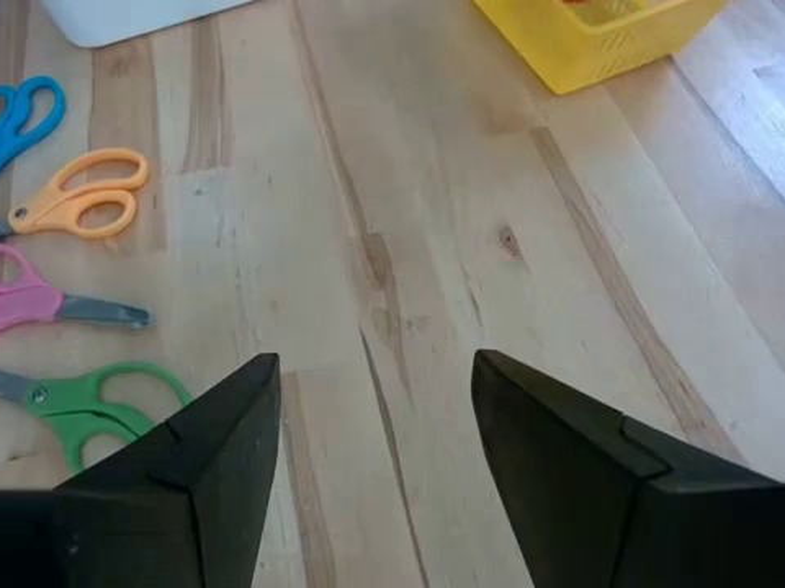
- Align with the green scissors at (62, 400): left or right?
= left
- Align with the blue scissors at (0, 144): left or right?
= left
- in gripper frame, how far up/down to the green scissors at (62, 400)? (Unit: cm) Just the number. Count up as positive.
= -7.4
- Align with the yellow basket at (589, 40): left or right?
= right
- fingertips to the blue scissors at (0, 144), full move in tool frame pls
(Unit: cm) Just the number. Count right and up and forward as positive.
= (-20.8, 2.7, 22.3)
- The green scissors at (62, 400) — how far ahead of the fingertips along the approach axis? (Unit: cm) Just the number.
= 10.9
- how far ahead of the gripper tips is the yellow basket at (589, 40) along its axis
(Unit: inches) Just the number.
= 7.8
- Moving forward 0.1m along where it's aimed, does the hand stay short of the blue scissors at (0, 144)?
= yep
